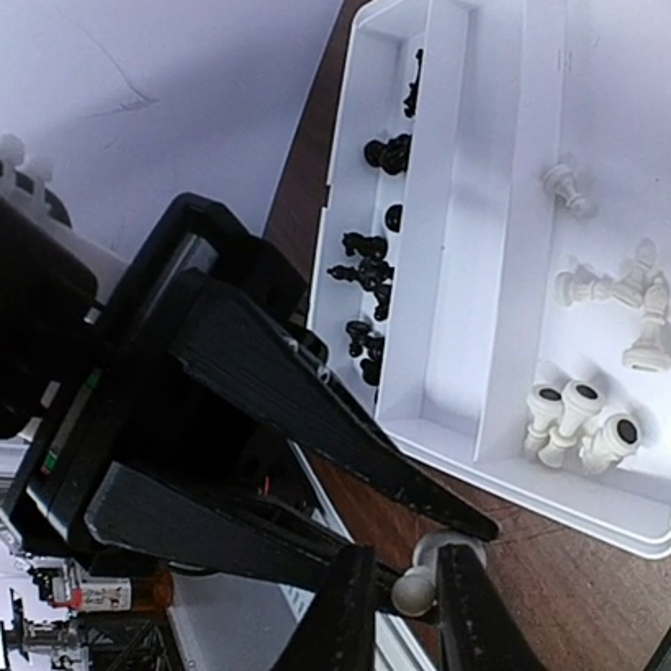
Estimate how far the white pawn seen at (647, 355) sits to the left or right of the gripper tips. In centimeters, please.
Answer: Right 9.3 cm.
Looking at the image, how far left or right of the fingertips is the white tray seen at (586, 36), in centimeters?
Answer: Right 9.4 cm.
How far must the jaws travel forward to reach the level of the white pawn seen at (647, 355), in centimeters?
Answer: 10.3 cm.
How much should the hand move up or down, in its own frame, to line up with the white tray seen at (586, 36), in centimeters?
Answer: Up 9.5 cm.
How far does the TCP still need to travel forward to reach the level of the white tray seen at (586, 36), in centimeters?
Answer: 21.8 cm.
